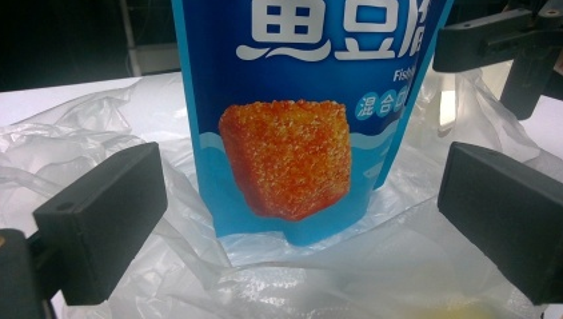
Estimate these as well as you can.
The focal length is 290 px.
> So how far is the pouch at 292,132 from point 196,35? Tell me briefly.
The distance of the pouch at 292,132 from point 196,35 is about 6.5 centimetres.
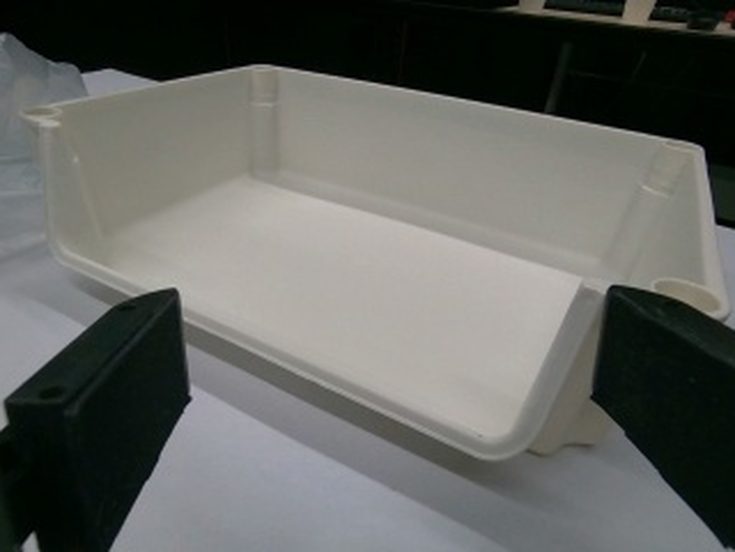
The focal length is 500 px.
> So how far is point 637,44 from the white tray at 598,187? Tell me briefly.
The distance of point 637,44 from the white tray at 598,187 is about 97.6 centimetres.
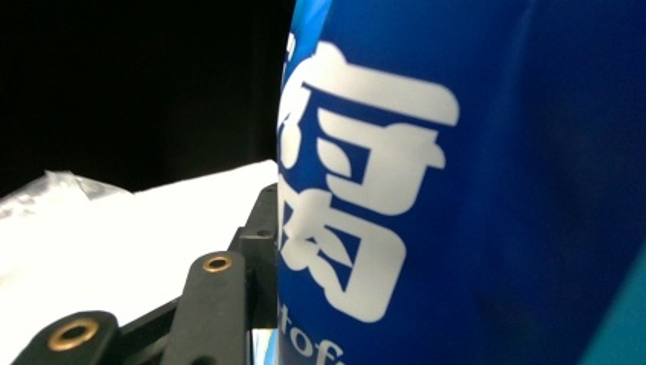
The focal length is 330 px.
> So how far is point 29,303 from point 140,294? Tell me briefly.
The distance of point 29,303 from point 140,294 is about 9.4 centimetres.
